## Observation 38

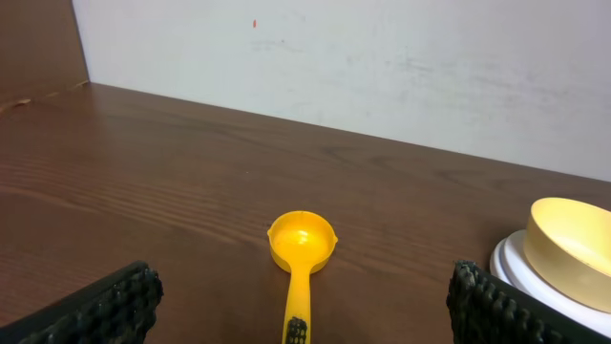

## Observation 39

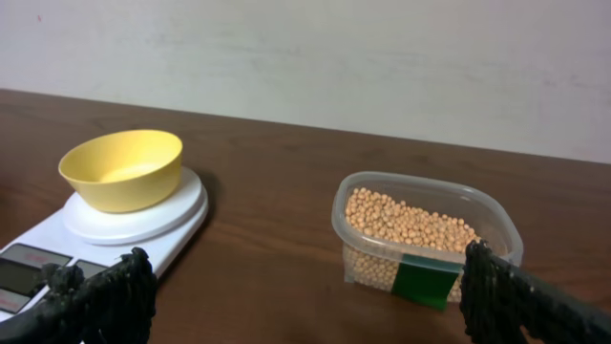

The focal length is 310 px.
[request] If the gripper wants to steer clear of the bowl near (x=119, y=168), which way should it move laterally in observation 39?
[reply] right
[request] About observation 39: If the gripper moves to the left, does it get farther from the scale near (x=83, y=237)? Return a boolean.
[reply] false
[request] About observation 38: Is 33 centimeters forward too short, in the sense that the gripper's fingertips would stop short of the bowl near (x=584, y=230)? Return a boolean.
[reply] false
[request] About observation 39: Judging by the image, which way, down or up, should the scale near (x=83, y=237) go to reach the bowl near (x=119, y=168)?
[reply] up
